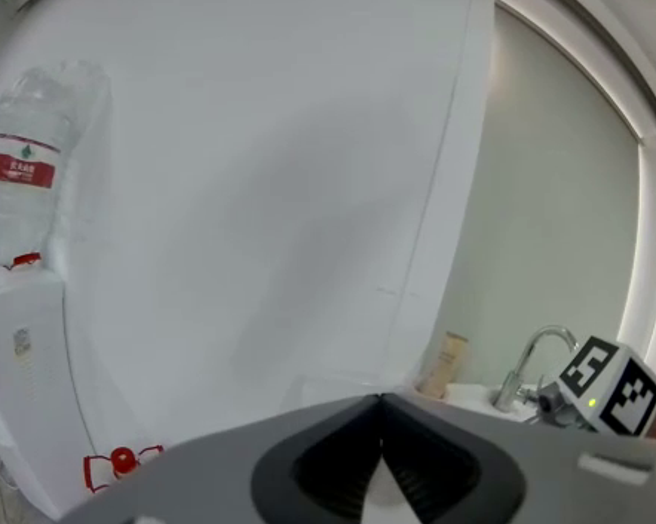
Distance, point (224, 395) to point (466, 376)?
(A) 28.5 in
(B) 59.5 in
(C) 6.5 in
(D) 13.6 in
A
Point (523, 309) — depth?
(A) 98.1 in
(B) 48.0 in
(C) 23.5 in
C
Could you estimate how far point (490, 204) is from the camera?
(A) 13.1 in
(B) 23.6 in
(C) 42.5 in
B
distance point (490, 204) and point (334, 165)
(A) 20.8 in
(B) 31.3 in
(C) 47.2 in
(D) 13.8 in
A
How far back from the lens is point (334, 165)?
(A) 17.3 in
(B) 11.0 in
A
